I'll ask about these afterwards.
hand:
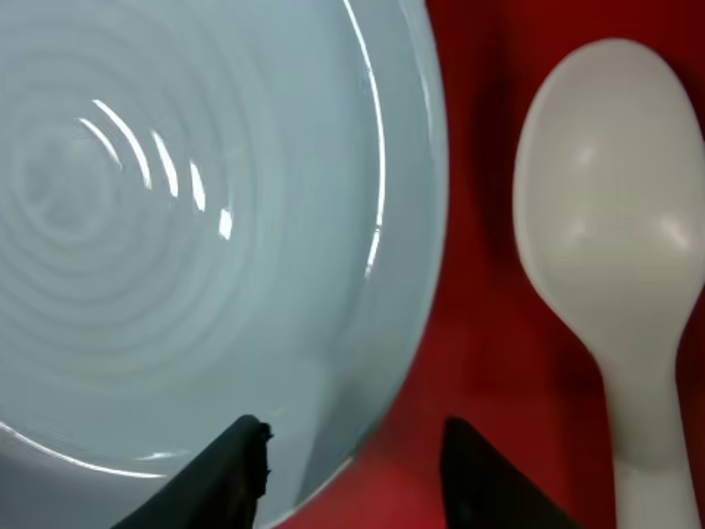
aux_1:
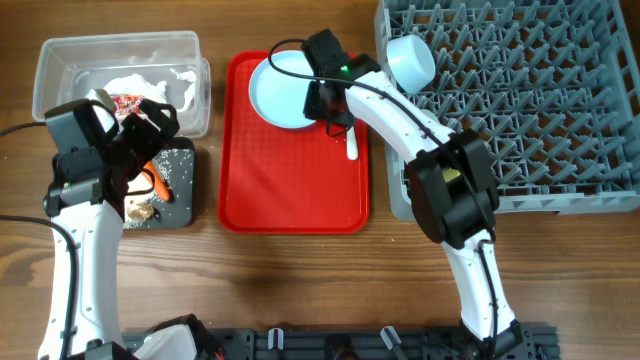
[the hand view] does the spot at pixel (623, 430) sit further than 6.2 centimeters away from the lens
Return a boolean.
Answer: True
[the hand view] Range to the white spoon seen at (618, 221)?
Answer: 8.5 centimeters.
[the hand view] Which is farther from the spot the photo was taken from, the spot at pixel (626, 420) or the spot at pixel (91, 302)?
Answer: The spot at pixel (91, 302).
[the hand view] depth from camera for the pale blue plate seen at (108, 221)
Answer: 11.9 centimeters.
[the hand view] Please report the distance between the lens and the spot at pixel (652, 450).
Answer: 9.1 centimeters.
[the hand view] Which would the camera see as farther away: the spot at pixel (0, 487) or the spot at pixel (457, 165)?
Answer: The spot at pixel (0, 487).
